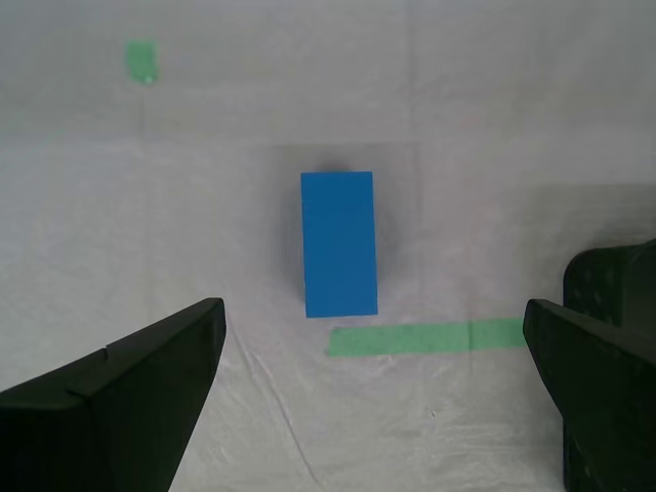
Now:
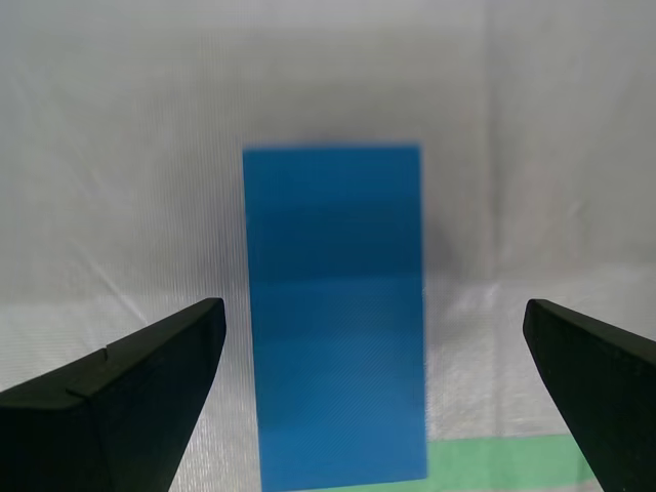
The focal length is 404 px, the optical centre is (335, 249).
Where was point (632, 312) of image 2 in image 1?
[490, 258]
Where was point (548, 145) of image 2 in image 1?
[442, 174]
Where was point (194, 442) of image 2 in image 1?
[268, 319]
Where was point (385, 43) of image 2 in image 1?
[362, 128]
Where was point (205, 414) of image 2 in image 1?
[274, 305]
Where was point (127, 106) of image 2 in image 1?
[243, 157]
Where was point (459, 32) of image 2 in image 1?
[396, 122]
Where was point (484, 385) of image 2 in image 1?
[414, 294]
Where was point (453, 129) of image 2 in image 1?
[394, 167]
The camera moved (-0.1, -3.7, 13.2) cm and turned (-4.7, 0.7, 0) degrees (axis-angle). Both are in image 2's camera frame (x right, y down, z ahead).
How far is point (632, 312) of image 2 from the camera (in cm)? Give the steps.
In image 1: (490, 258)
Lens distortion: small
Corrected for the turn = (490, 258) rotated by (4.7, -0.7, 0) degrees = (485, 225)
Disparity in x = 485 - 632 = -147 px
Pixels from centre = 485 - 335 = 150 px
Depth = (focal length × move right - pixels from centre × move ahead) / disparity = (404 × (-0.1) - 150 × 13.2) / (-147) = (-40.4 - 1980) / (-147) = -2020.4 / (-147) = 13.7 cm
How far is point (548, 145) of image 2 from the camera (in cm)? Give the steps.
In image 1: (442, 174)
Lens distortion: small
Corrected for the turn = (442, 174) rotated by (4.7, -0.7, 0) degrees = (439, 139)
Disparity in x = 439 - 548 = -109 px
Pixels from centre = 439 - 335 = 104 px
Depth = (focal length × move right - pixels from centre × move ahead) / disparity = (404 × (-0.1) - 104 × 13.2) / (-109) = (-40.4 - 1372.8) / (-109) = -1413.2 / (-109) = 13.0 cm
